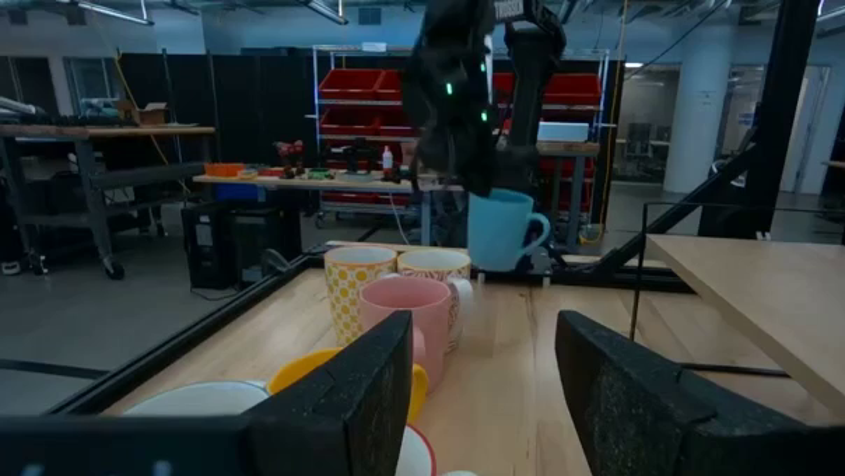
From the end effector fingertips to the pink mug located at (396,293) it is 37.4 cm.
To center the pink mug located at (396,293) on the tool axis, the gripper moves 6.9 cm to the left and 14.4 cm down.
